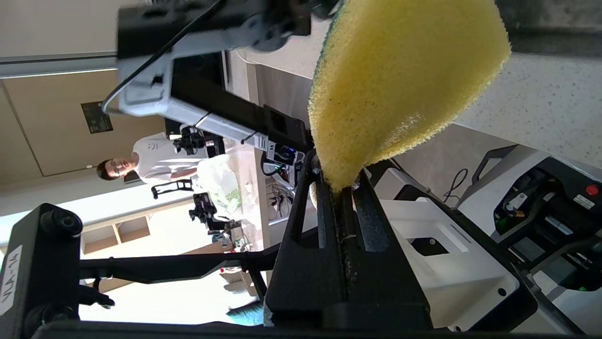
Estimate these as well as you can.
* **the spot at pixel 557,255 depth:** 85.1 centimeters
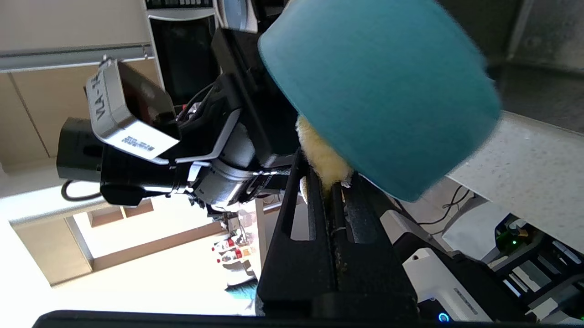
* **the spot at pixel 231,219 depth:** 198.8 centimeters
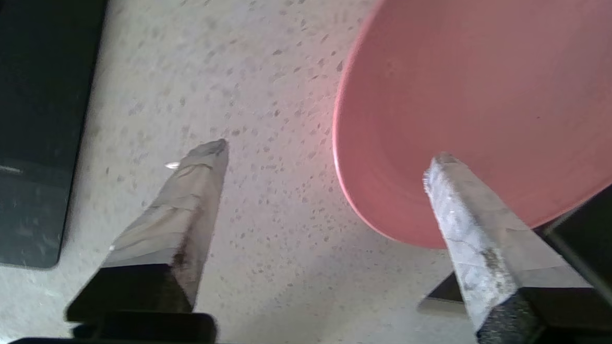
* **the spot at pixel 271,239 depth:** 22.1 centimeters
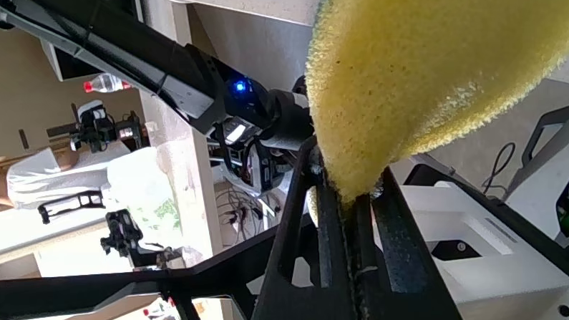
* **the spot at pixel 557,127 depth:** 106.8 centimeters
